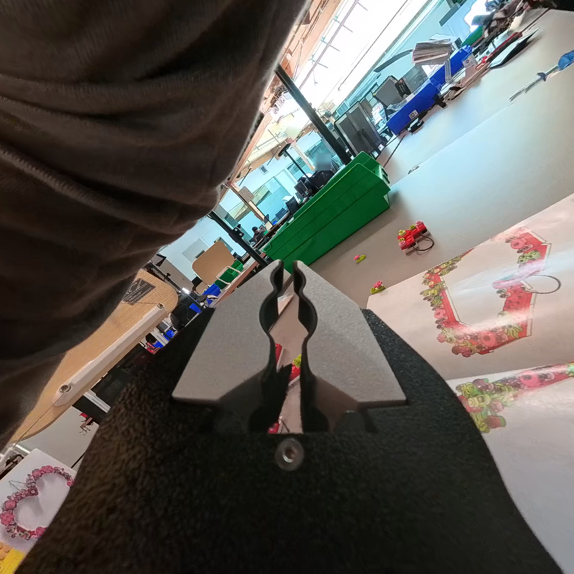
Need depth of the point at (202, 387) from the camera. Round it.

7 cm

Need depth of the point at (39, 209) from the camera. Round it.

8 cm

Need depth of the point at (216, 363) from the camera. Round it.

7 cm

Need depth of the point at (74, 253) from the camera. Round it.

9 cm

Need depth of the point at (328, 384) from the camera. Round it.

7 cm

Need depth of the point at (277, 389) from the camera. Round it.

25 cm

